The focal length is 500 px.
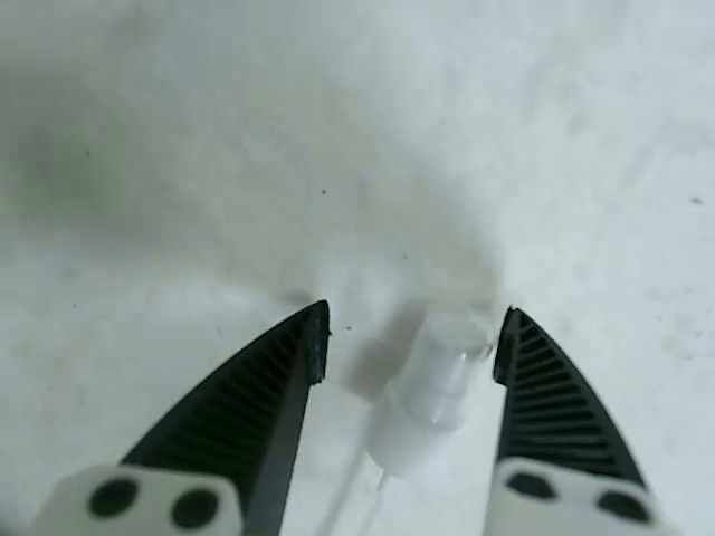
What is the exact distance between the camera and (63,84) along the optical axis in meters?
0.106

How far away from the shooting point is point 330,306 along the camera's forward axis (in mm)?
128

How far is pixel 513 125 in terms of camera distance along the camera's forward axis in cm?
10.7

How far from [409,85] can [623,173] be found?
0.051 m

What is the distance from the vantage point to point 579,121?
106mm

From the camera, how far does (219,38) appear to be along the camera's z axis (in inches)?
3.98

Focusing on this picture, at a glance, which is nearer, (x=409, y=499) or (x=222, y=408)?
(x=222, y=408)

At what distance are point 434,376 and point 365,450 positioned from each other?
0.121 ft

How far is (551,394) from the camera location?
0.097 metres

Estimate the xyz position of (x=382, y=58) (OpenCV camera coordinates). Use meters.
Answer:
(0.003, -0.042, 0.102)

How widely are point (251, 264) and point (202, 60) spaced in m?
0.046

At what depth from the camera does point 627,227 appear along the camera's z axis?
116 millimetres

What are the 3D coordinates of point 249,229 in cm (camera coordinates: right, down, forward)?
(-2.8, -0.9, 11.9)

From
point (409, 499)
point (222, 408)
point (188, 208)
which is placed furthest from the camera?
point (409, 499)

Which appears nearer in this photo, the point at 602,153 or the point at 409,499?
the point at 602,153

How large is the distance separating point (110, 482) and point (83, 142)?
74 millimetres

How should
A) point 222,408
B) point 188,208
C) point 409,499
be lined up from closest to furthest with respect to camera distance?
point 222,408 < point 188,208 < point 409,499

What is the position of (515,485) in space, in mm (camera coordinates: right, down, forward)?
(22, 32, 75)

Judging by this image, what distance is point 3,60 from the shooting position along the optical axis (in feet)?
0.340

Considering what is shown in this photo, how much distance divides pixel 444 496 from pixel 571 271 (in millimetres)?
82

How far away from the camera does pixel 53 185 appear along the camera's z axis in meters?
0.115

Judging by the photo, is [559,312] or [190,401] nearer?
[190,401]

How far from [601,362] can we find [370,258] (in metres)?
0.067
